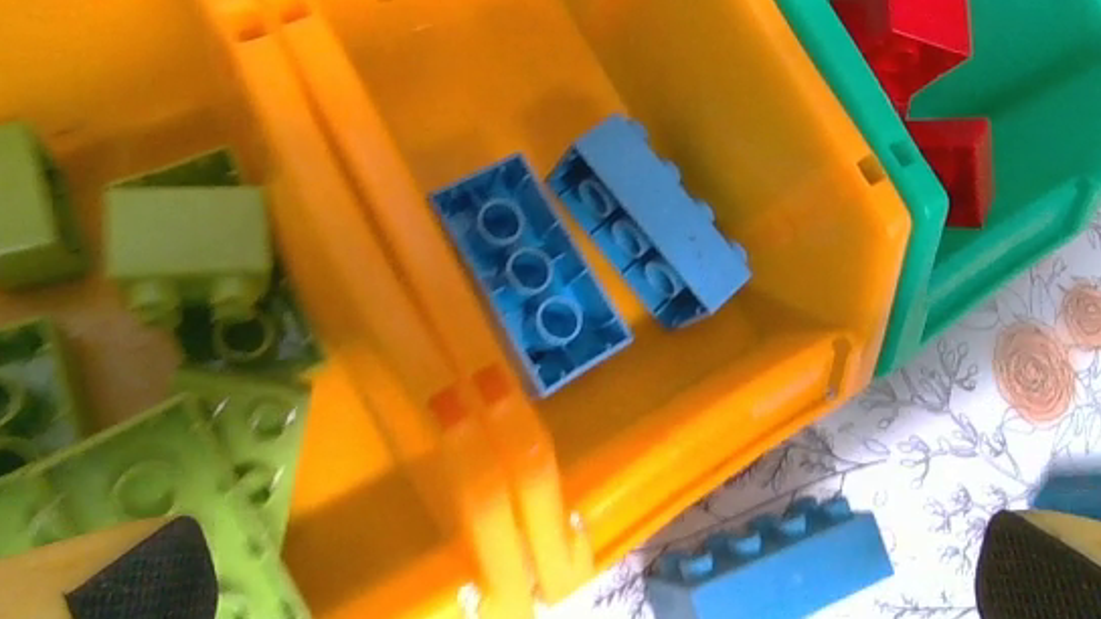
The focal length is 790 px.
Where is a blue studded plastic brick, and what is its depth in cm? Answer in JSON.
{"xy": [555, 312], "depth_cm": 22.7}
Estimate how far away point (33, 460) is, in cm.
17.3
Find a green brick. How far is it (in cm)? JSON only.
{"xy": [11, 233], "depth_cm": 17.7}
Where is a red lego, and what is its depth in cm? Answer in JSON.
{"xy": [956, 146], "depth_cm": 25.0}
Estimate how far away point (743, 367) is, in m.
0.229
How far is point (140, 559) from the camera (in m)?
0.082
